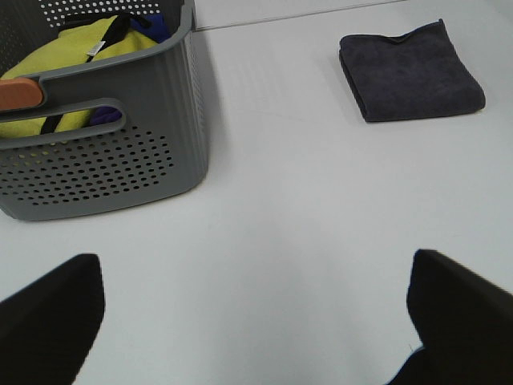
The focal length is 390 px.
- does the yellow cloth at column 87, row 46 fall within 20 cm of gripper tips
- no
